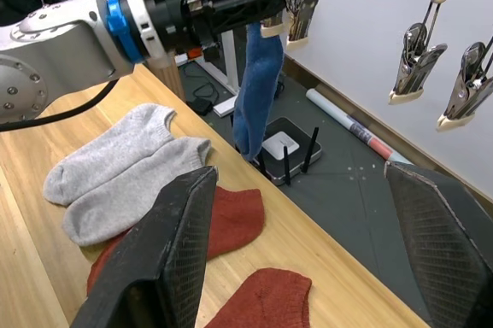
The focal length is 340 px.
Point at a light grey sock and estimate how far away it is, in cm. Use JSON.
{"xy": [133, 139], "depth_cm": 45.4}
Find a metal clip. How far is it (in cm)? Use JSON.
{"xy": [419, 61], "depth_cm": 23.6}
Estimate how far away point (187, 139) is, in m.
0.45
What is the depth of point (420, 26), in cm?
22.7
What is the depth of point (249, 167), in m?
0.43
